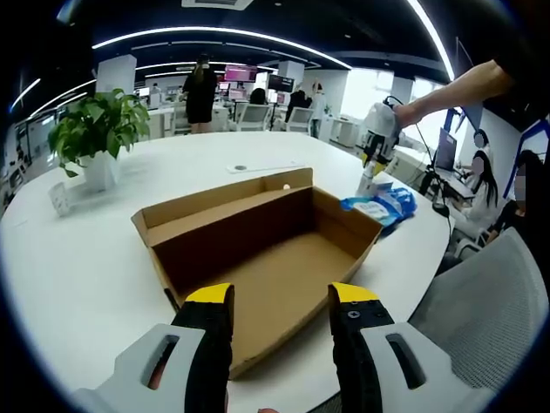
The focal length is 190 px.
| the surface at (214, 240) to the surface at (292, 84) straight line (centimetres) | 426.6 |
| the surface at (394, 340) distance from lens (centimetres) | 4.5 |
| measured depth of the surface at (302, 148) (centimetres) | 91.5 |
